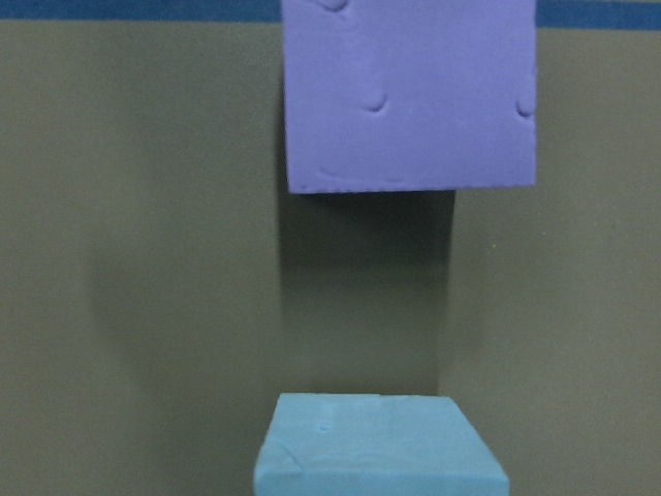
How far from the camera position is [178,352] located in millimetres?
176

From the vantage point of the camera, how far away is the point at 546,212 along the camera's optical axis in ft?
0.594

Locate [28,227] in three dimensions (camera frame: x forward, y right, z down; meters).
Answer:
(0.168, -0.107, -0.007)

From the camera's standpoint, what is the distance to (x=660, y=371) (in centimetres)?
19.1

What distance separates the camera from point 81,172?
6.61 inches

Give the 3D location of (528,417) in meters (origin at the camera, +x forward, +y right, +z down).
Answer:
(0.189, 0.078, 0.068)

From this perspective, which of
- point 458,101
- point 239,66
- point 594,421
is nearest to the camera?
point 458,101

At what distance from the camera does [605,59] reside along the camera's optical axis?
0.177m

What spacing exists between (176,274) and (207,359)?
0.034 m

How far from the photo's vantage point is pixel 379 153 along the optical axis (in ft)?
0.377

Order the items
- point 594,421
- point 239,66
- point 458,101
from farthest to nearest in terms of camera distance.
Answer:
point 594,421
point 239,66
point 458,101

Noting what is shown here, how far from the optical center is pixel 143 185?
0.557 feet

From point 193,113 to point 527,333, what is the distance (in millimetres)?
150

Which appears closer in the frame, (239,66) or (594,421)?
(239,66)

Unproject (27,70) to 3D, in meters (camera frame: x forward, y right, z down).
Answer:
(0.163, -0.105, -0.060)

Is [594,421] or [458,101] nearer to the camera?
[458,101]

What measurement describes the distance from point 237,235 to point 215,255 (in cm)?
1.1

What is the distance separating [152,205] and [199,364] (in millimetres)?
61

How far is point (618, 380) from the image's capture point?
0.622 feet

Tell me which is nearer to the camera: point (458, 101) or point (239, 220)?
point (458, 101)

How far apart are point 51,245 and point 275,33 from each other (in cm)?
10.9

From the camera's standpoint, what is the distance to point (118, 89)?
16.6cm

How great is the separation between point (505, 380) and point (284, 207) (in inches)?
4.29
